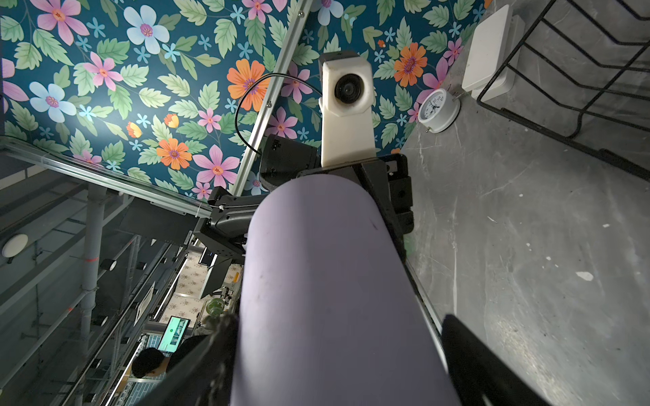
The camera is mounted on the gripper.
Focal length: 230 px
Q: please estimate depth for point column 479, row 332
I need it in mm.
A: 329 mm or so.
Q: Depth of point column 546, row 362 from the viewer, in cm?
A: 25.8 cm, roughly.
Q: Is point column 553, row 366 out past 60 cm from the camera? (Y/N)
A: N.
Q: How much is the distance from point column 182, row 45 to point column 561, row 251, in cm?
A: It comes to 81.9 cm.
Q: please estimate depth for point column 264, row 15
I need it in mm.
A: Approximately 548 mm.
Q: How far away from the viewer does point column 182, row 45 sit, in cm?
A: It's 55.3 cm away.
